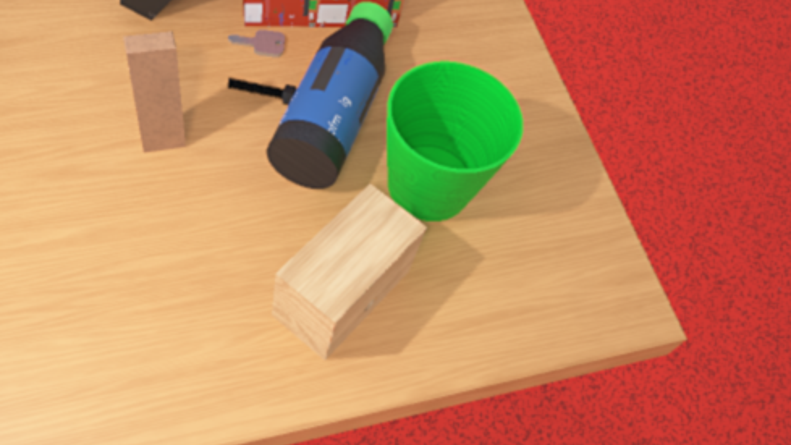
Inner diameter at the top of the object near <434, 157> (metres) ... 0.074 meters
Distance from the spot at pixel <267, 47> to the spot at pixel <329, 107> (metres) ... 0.100 meters
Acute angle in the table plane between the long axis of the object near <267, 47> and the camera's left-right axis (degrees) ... 2 degrees
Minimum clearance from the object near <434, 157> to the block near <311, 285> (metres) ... 0.022 meters
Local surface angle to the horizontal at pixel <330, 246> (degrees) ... 0 degrees
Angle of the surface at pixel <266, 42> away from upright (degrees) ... 90 degrees
